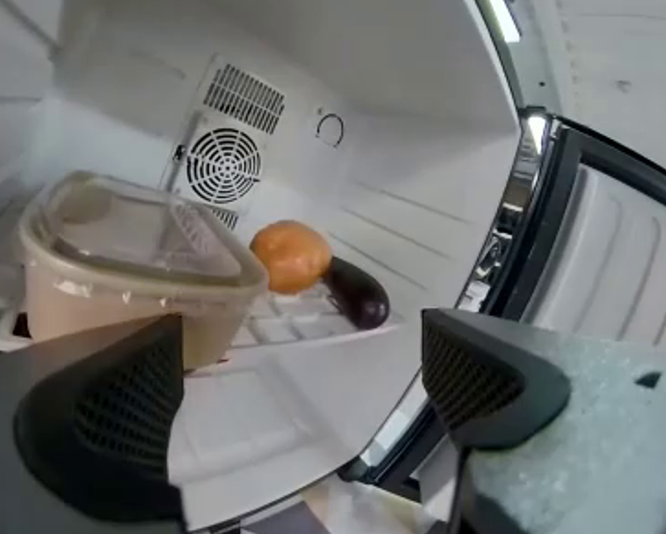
Prompt: Camera distance of the surface at x=397, y=246?
Response: Looks like 32.5 cm.

Prompt: If you measured from the camera, would the fan grille or the surface at x=417, y=171 be closer?
Response: The fan grille.

Prompt: What's the range from the camera to the surface at x=375, y=224?
Response: I'd say 34.2 cm.

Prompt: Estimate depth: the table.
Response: I can't spot any table.

Prompt: When you look at this picture and think about how far things are from the camera, which would you say is nearer, the orange fruit or the surface at x=393, y=424?
Response: Going with the orange fruit.

